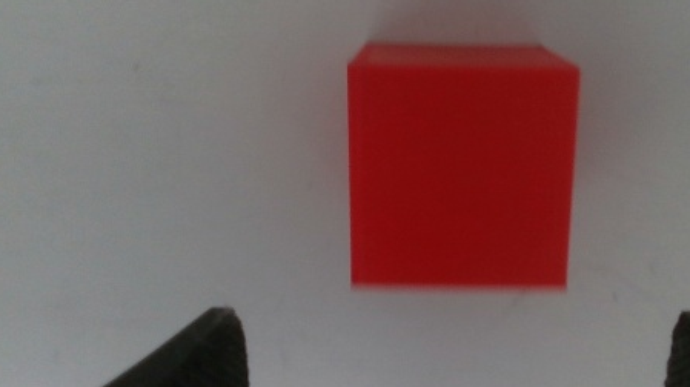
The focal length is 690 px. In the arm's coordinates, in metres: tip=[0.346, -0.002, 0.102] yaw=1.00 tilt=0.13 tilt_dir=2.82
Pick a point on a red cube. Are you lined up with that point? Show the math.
Red cube: at (461, 163)
Going straight down, the gripper lands at: (457, 279)
Offset right in the picture ≈ 0.000 m
Offset up in the picture ≈ 0.026 m
Picture right, in the arm's axes = (cos(yaw), sin(yaw)) = (cos(1.00), sin(1.00)) = (0.540, 0.841)
Picture up, in the arm's axes = (-sin(yaw), cos(yaw)) = (-0.841, 0.540)
Move = offset right × picture right + offset up × picture up = 0.000 × (0.540, 0.841) + 0.026 × (-0.841, 0.540) = (-0.022, 0.014) m
New position = tip + move = (0.346, -0.002) + (-0.022, 0.014) = (0.324, 0.012) m
Distance to move = √((-0.022)² + 0.014²) = 0.026 m
Lined up (within 0.02 m)? 0.026 ≥ 0.02, so no
